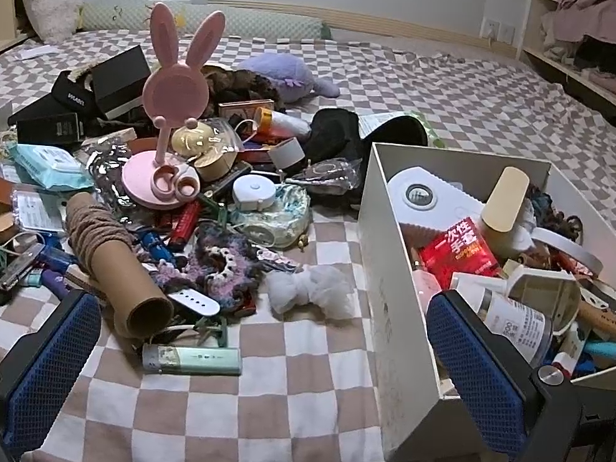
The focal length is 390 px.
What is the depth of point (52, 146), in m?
0.497
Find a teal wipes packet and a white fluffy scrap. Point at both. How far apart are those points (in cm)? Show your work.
Teal wipes packet: pixel (52, 168), depth ≈ 42.5 cm
White fluffy scrap: pixel (323, 286), depth ≈ 32.1 cm
Gap in the image plane ≈ 33.2 cm
Depth gap = 42.5 - 32.1 = 10.4 cm
Total distance = √(gap in the image plane² + depth gap²) = √(33.2² + 10.4²) = 34.8 cm
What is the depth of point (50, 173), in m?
0.417
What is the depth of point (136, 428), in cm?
22.5
